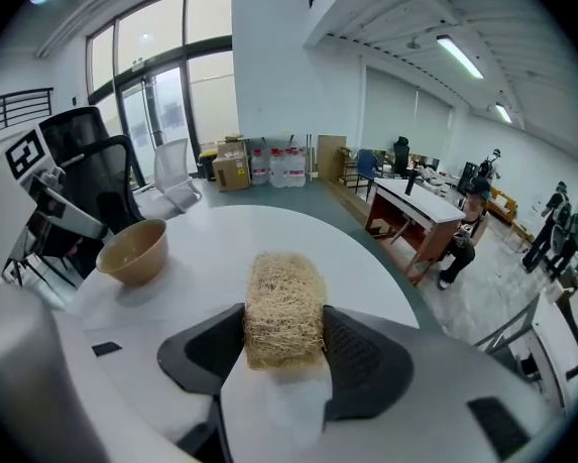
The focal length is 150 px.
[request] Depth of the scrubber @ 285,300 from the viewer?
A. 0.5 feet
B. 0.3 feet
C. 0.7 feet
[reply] B
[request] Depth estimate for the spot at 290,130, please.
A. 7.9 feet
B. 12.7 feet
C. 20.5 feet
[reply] A
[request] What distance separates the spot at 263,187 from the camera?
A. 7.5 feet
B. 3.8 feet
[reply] A
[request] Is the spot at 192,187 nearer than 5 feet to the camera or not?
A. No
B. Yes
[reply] B
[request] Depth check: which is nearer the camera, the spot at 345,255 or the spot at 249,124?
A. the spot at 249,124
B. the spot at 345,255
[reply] B
